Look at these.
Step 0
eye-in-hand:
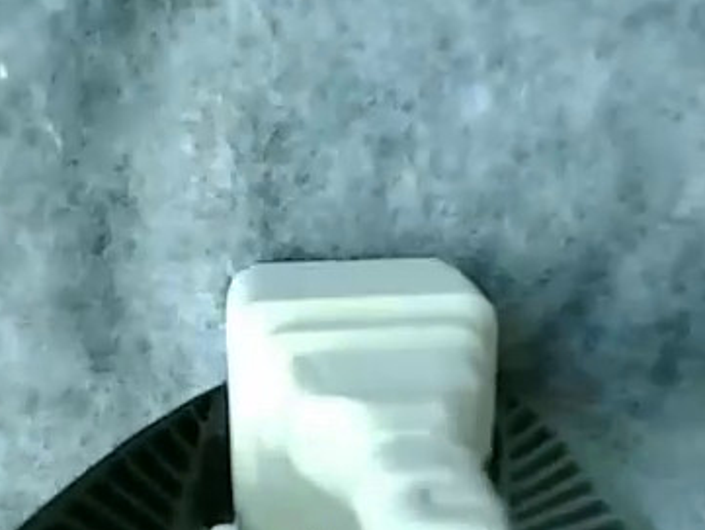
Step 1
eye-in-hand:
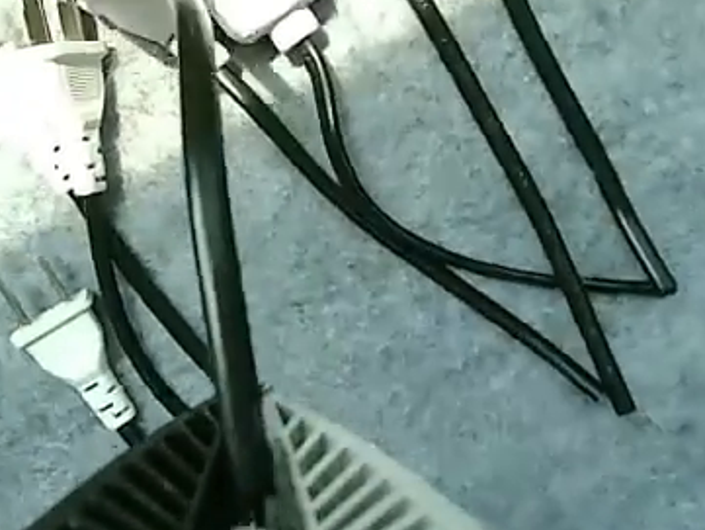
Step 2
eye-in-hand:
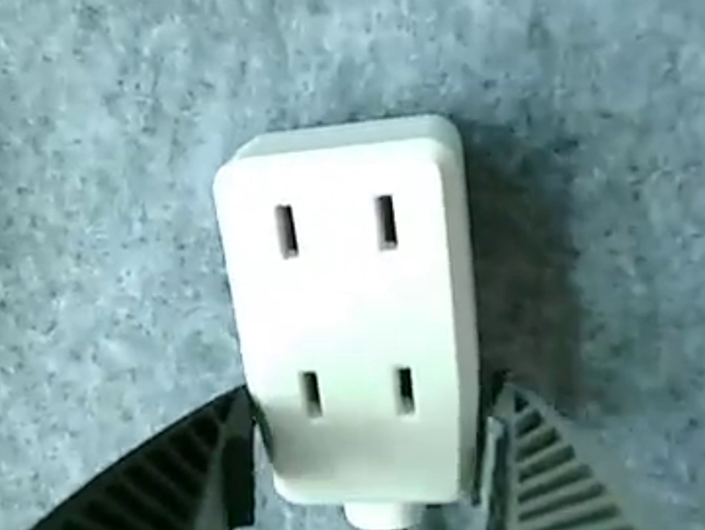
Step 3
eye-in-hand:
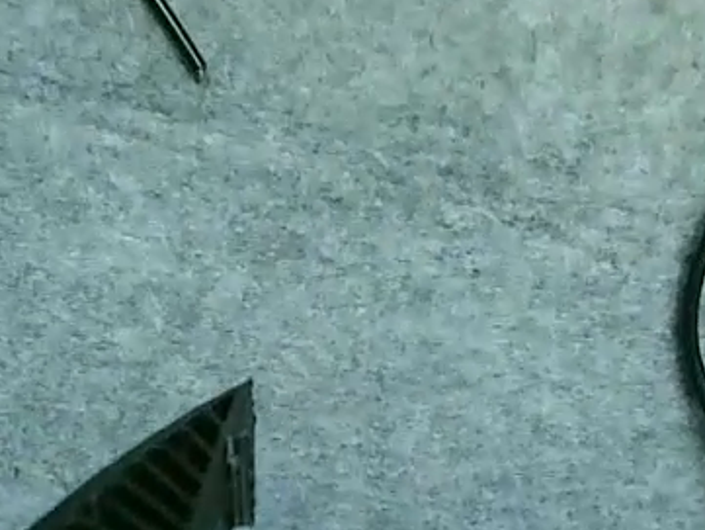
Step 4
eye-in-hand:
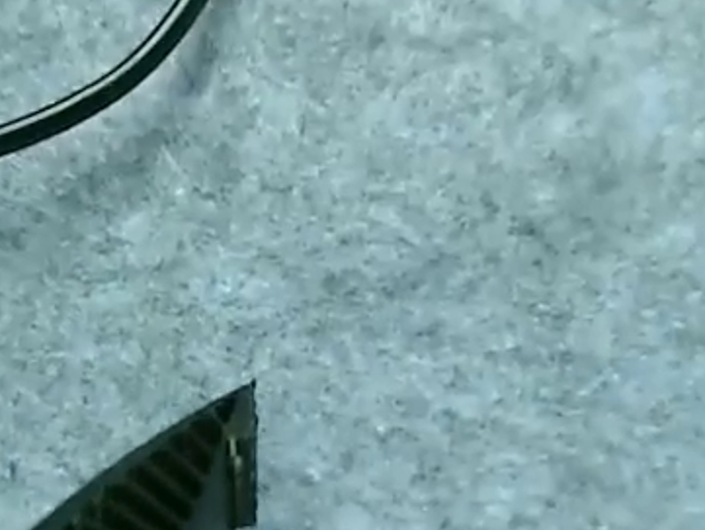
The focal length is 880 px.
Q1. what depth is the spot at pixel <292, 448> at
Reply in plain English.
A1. The spot at pixel <292, 448> sits 0.134 meters from the camera.

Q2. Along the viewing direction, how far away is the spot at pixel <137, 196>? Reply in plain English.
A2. The spot at pixel <137, 196> lies at roughly 0.132 meters from the camera.

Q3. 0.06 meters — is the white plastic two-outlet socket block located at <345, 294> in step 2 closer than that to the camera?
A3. nope

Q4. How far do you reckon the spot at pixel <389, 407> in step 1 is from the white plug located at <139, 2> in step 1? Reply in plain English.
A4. From the spot at pixel <389, 407> in step 1 to the white plug located at <139, 2> in step 1 it is 0.125 meters.

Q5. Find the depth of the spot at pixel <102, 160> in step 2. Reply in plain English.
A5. The z-distance from the camera to the spot at pixel <102, 160> in step 2 is 0.128 meters.

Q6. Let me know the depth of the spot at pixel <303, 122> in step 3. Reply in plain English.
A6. Judging by eye, the spot at pixel <303, 122> in step 3 is 0.184 meters from the camera.

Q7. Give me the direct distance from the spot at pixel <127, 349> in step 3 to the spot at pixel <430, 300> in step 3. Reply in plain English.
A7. Taking depth into account, the spot at pixel <127, 349> in step 3 and the spot at pixel <430, 300> in step 3 are 0.069 meters apart.

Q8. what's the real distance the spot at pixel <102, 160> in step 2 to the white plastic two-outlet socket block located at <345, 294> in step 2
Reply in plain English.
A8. The distance of the spot at pixel <102, 160> in step 2 from the white plastic two-outlet socket block located at <345, 294> in step 2 is about 0.045 meters.

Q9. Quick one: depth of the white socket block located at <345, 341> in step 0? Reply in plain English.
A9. The white socket block located at <345, 341> in step 0 has a depth from the camera of 0.103 meters.

